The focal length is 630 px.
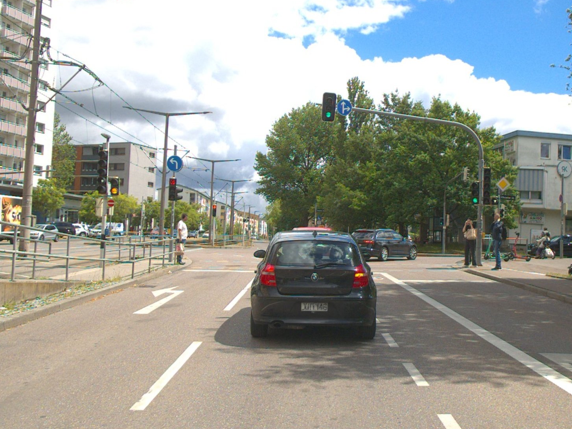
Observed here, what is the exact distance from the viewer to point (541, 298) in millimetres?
13847

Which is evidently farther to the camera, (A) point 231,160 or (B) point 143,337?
(A) point 231,160

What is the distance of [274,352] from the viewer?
7.77 meters

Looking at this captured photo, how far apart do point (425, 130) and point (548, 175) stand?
12881 millimetres

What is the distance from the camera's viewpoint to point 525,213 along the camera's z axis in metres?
57.5

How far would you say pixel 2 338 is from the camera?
8507 millimetres

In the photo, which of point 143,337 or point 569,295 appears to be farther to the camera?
point 569,295

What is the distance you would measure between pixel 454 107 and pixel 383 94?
43.4 ft

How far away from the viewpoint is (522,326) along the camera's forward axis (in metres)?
9.88

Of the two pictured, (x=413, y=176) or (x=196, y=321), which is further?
(x=413, y=176)

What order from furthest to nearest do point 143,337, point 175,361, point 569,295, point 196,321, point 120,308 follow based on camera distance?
point 569,295 > point 120,308 > point 196,321 > point 143,337 > point 175,361

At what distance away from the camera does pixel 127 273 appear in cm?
1948

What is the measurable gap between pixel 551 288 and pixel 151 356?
10.9 meters

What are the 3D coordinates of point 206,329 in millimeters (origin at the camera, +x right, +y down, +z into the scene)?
(-1147, 1588, 9295)

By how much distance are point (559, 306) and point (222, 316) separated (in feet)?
22.2

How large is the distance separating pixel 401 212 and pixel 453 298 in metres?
39.5

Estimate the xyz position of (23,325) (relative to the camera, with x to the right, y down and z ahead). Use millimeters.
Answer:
(-3782, 1525, 9440)

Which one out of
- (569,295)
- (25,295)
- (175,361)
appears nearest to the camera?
(175,361)

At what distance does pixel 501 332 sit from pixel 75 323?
6.36m

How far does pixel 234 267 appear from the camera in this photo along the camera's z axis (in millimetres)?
23079

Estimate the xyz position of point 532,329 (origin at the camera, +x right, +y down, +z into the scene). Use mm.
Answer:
(3767, 1683, 9512)

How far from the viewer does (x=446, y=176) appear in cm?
5393

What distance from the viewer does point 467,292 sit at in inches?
581
